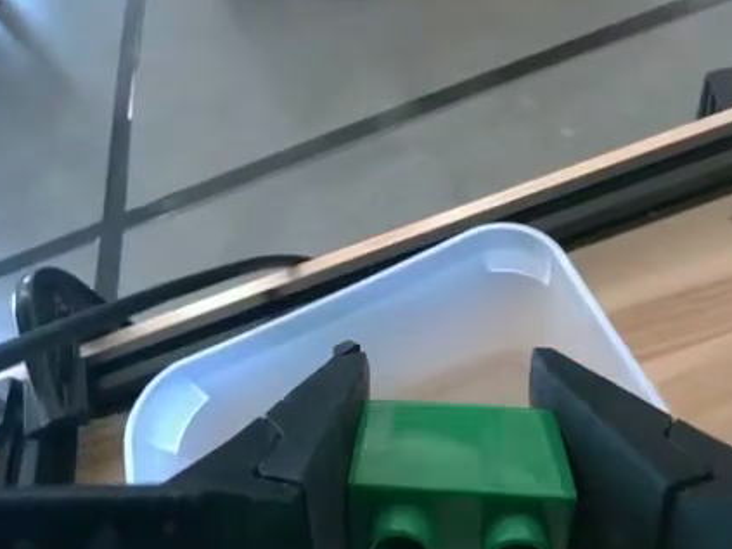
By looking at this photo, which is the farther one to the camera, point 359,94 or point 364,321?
point 359,94

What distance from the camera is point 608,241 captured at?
218 millimetres

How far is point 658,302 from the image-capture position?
0.654 feet

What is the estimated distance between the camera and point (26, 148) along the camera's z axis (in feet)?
6.424

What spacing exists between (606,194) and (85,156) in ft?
6.328

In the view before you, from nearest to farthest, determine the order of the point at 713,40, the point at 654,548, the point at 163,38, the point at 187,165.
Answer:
1. the point at 654,548
2. the point at 713,40
3. the point at 187,165
4. the point at 163,38

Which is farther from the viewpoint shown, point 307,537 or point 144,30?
point 144,30

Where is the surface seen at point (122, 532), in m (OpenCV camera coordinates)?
(-0.015, 0.016, 0.036)

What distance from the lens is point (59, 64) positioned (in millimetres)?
2218

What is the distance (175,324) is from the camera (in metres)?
0.246

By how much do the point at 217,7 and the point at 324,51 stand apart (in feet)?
2.016

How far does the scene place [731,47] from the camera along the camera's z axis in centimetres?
133.3

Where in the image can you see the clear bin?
(533, 295)

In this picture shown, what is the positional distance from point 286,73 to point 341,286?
1.684 meters

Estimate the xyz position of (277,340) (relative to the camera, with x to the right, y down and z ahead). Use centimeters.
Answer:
(-2.6, 2.0, 17.2)

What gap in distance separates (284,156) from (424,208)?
472mm

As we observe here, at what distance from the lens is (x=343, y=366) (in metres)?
0.097

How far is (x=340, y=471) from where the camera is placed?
3.00 inches
